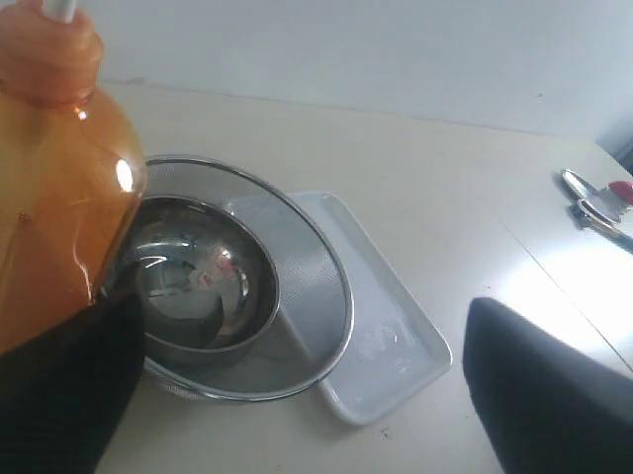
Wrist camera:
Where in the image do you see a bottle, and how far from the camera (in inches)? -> x=54, y=197, 8 inches
